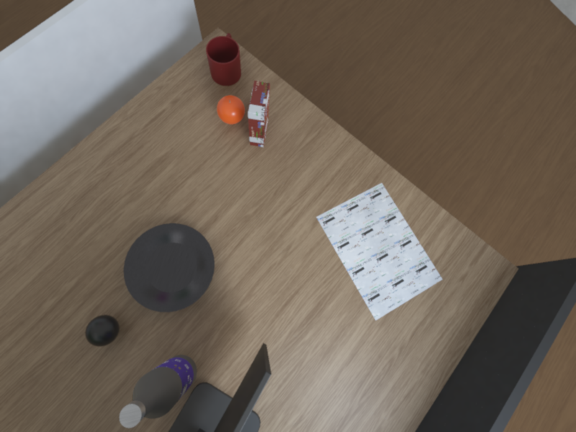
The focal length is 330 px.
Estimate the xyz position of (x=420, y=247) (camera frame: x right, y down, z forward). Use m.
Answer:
(0.351, 0.083, 0.880)

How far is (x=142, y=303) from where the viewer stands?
76.7 cm

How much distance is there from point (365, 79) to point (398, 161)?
22.96 inches

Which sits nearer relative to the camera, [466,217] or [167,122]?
[167,122]

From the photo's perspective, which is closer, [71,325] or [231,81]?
[71,325]

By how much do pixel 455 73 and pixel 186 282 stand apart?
2.222 meters

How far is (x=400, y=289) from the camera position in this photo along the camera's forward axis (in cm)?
84.8

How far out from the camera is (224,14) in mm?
2161

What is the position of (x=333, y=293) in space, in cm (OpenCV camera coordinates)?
(11.4, 19.3, 83.2)

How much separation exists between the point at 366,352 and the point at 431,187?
143.2 centimetres

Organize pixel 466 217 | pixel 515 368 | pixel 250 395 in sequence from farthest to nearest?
1. pixel 466 217
2. pixel 515 368
3. pixel 250 395

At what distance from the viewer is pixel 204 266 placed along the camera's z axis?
810 millimetres

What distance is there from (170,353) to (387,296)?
0.538m

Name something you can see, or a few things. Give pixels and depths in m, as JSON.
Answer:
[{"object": "ball", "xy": [102, 330], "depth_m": 0.708}, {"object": "bottle", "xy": [159, 390], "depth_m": 0.548}, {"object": "mug", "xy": [224, 54], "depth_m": 0.948}, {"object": "box", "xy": [258, 113], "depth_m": 0.757}]

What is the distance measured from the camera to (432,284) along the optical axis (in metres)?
0.858

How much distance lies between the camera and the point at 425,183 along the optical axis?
6.484 ft

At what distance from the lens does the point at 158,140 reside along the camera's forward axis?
0.896m

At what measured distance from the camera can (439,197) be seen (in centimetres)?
196.0
